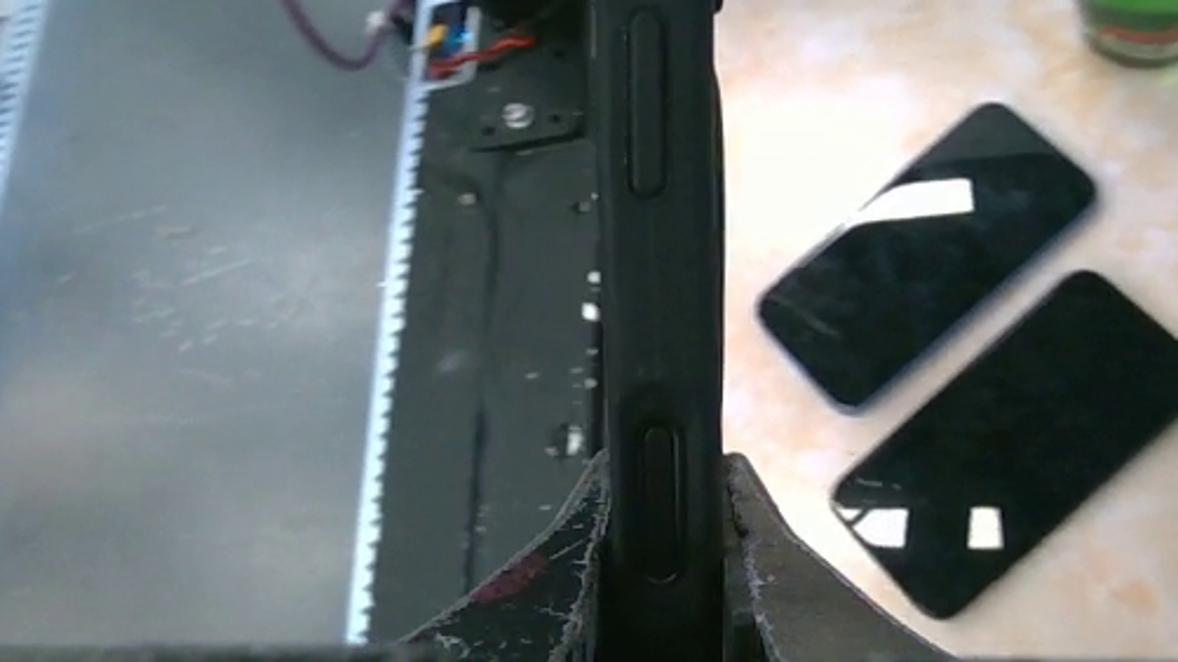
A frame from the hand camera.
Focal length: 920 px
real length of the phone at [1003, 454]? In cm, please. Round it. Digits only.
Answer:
15
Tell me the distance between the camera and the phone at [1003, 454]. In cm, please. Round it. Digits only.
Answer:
37
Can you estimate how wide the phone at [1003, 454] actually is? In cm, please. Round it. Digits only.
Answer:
7
